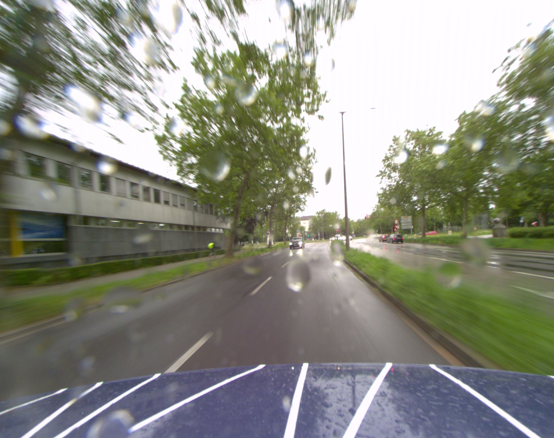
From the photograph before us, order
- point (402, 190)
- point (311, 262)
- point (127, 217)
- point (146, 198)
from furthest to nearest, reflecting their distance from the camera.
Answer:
point (402, 190)
point (146, 198)
point (127, 217)
point (311, 262)

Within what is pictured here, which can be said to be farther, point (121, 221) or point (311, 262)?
point (121, 221)

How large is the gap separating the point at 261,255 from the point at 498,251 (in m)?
19.8

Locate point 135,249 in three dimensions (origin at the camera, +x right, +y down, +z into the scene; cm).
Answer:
(-1271, 296, 2432)

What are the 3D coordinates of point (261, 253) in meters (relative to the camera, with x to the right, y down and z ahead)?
(-1.39, 3.52, 24.83)

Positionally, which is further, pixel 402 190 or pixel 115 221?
pixel 402 190

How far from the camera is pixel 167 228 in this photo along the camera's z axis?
1154 inches

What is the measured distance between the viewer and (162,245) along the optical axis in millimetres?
27964

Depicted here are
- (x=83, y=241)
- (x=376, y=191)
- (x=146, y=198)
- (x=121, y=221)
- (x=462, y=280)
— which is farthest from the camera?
(x=376, y=191)

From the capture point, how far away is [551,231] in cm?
2250

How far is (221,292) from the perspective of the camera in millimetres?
8024

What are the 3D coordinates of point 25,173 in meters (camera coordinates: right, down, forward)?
(-4.73, -0.82, 5.45)

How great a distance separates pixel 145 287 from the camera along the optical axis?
949 cm

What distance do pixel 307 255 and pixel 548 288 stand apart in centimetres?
1631

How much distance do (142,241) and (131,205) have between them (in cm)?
362

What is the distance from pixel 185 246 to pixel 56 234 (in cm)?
1434

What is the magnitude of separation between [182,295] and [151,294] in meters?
1.21

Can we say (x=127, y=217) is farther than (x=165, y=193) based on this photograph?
No

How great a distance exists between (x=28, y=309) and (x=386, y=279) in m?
9.16

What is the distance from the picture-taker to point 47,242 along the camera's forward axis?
17920 millimetres

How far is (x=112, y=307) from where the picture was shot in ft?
22.7

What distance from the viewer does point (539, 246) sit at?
15.0 meters

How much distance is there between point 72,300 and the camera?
7.93 meters
